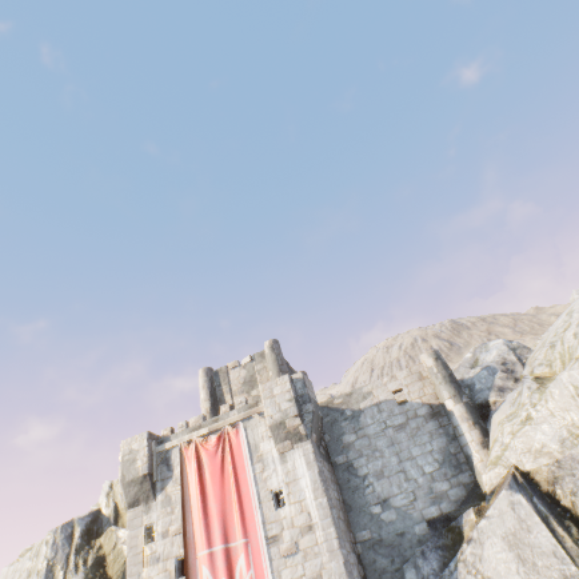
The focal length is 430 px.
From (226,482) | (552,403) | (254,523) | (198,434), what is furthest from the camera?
(198,434)

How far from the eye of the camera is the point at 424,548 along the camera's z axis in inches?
720

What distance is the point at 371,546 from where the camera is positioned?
19.0m

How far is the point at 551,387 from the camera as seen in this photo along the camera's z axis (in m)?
16.7

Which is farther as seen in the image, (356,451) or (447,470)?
(356,451)

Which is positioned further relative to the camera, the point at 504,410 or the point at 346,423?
the point at 346,423

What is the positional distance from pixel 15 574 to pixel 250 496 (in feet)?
52.3

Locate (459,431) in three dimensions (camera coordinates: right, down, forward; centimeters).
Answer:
(719, 598, 1946)

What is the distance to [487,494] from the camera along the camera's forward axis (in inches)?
706

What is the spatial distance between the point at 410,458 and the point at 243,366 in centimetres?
1164

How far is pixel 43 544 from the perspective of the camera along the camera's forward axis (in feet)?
74.5

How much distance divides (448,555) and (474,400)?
644 centimetres

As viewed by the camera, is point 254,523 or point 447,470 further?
point 447,470

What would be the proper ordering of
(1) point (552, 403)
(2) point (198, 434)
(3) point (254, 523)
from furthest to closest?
(2) point (198, 434), (3) point (254, 523), (1) point (552, 403)

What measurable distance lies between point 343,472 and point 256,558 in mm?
5316

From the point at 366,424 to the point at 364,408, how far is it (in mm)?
740

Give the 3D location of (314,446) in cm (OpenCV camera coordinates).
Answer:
(96, 654, 1894)

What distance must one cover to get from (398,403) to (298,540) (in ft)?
25.4

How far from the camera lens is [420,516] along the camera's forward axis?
743 inches

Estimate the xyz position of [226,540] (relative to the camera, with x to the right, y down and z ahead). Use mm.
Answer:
(-2566, 9793, 17840)

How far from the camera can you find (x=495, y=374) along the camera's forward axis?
21189mm

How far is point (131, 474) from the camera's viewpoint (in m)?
20.3

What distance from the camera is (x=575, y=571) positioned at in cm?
1362
